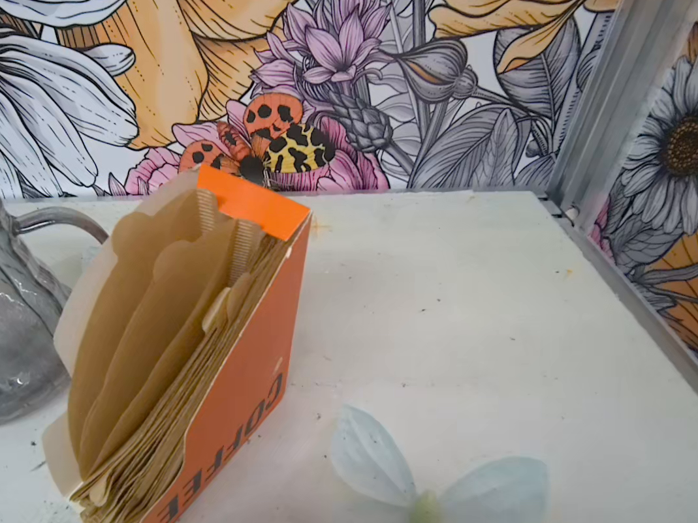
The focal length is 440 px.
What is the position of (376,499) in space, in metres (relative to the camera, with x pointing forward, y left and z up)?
(0.199, -0.013, -0.105)

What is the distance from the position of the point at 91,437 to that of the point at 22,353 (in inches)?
2.89

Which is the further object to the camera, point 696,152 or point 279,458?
point 696,152

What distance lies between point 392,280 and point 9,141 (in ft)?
1.25

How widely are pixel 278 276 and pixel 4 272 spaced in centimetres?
14.4

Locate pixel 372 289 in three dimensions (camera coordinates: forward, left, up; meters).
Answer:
(0.321, -0.014, -0.021)

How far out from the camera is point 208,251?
161 millimetres

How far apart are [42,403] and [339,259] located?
22.0cm

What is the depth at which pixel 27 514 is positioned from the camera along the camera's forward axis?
169 millimetres

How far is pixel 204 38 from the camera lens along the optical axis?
1.241 ft

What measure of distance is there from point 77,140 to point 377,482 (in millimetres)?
397

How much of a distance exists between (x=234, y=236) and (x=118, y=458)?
95 mm

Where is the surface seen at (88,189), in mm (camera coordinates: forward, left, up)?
(429, 269, 69)

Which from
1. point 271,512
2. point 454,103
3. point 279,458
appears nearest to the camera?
point 271,512

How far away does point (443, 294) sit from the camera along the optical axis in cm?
32.4

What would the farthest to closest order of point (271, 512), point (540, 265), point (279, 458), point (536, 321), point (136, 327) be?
point (540, 265) > point (536, 321) > point (279, 458) > point (271, 512) > point (136, 327)

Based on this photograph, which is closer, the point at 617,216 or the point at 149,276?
the point at 149,276

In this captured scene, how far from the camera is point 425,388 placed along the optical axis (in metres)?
0.26

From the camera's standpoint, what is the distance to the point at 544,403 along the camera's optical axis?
257 mm

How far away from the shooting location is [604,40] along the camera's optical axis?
432 mm

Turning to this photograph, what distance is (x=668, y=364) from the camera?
0.950 feet

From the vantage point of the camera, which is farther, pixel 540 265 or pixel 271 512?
pixel 540 265

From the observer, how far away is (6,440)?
7.70 inches
